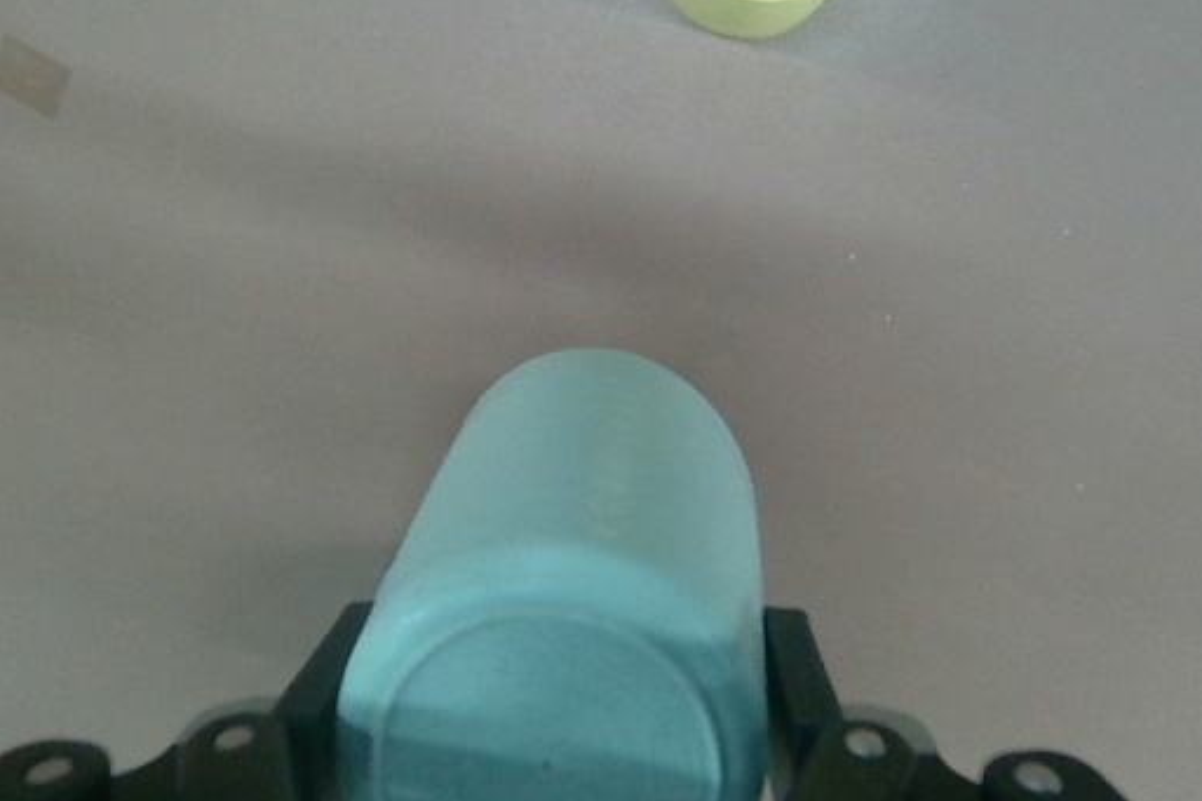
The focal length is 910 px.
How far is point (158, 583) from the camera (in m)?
0.442
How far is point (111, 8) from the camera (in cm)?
36.9
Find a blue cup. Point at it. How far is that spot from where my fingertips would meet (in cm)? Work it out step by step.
Where the fingertips would meet: pixel (582, 649), depth ≈ 16.4 cm
Blue cup: pixel (555, 689), depth ≈ 11.4 cm
Forward = object depth - fingertip depth = 11.4 - 16.4 = -5.0 cm
Right of the fingertips ≈ 0.0 cm
Down from the fingertips ≈ -1.3 cm
Distance = √(forward² + right² + down²) = √((-5.0)² + 0.0² + (-1.3)²) = 5.2 cm
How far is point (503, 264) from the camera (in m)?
0.394
